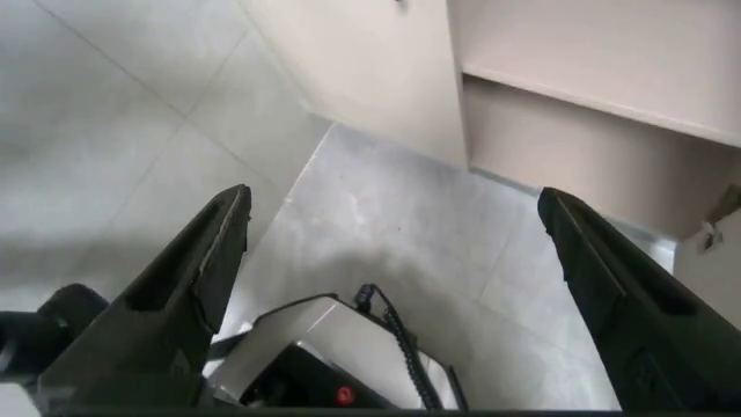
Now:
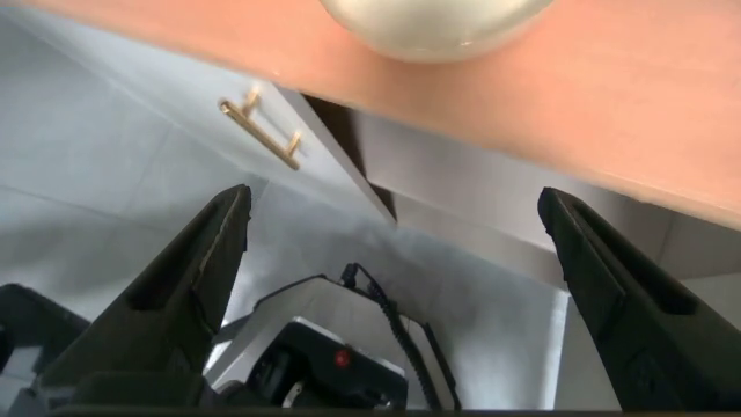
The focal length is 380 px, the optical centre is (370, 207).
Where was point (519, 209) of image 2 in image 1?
[641, 84]
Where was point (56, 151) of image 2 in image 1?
out of view
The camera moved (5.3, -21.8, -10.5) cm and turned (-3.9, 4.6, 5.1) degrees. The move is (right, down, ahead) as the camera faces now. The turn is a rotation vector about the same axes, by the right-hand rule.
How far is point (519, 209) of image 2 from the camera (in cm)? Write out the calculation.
Match in image 1: (641, 84)
Lens distortion: small
Without the rotation = (641, 84) rotated by (3.9, -4.6, -5.1) degrees = (591, 40)
Disparity in y = 40 - 209 = -169 px
Pixels from centre = 40 - 207 = -167 px
Depth = (focal length · move down - pixels from centre · move ahead) / disparity = (380 · (-21.8) - (-167) · (-10.5)) / (-169) = (-8284 - 1753.5) / (-169) = -10037.5 / (-169) = 59.4 cm
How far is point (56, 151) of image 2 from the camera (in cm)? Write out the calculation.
Match in image 1: out of view, so can't triangulate
Depth ≈ 55.4 cm
